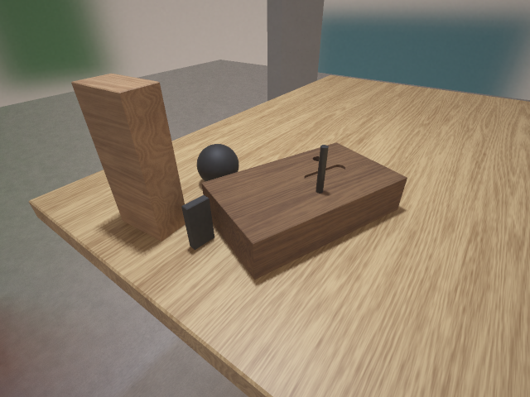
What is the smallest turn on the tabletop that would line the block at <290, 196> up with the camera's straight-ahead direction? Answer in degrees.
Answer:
approx. 59 deg
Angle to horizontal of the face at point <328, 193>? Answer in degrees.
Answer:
approx. 1 deg
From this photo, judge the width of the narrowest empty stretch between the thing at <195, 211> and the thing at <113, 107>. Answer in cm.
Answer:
approx. 3.0 cm
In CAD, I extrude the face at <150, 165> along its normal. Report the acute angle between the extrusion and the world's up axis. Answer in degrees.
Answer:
approx. 90 deg
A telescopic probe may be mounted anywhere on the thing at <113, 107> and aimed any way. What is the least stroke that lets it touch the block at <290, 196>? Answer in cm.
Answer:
approx. 2.3 cm
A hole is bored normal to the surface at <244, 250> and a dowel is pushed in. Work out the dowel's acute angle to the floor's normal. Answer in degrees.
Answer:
approx. 90 deg
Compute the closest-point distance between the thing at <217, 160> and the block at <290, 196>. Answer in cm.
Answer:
approx. 3.1 cm
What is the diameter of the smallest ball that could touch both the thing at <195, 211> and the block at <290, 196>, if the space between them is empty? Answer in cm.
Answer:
approx. 0.8 cm
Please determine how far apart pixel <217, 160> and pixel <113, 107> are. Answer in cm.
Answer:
approx. 14.7 cm
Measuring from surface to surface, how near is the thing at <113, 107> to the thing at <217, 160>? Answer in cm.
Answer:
approx. 5.9 cm
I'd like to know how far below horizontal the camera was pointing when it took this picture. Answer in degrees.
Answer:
approx. 35 deg
